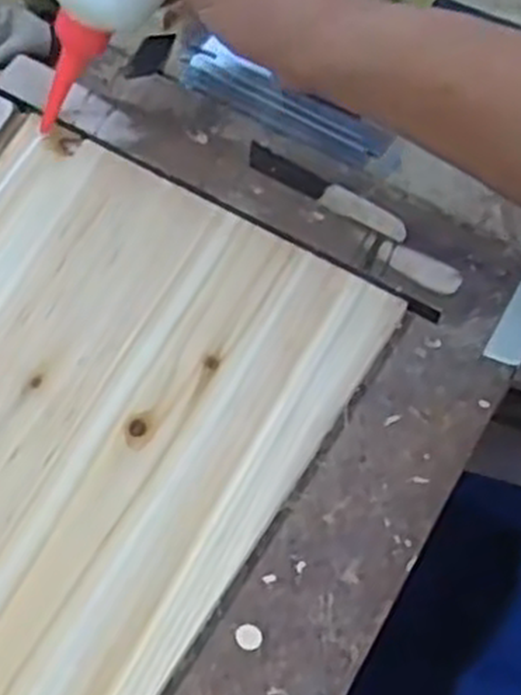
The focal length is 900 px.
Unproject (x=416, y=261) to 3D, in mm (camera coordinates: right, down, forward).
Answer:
(81, -44, 471)

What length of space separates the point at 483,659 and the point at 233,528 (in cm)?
17.4

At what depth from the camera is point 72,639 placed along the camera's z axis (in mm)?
417

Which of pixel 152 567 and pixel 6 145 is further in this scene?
pixel 6 145

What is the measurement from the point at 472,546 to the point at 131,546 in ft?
0.681

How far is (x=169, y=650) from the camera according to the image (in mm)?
420

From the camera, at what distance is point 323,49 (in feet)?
1.346

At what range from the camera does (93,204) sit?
0.496 meters

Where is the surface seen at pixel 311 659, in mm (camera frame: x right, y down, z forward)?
(24, 147, 419)

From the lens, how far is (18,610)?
0.419 metres

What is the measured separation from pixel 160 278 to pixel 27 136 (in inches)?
4.59

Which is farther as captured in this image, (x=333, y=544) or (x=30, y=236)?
(x=30, y=236)

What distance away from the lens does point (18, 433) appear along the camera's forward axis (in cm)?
44.8

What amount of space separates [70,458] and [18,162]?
174mm

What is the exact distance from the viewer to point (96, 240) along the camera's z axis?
1.604 ft

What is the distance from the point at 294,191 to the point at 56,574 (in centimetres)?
23.4

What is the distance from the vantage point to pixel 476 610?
1.665ft

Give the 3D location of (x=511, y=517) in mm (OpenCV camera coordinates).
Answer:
(149, 101, 529)

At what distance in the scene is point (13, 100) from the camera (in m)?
0.514

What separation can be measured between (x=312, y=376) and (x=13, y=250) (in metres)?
0.176

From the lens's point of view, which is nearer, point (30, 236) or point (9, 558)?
point (9, 558)
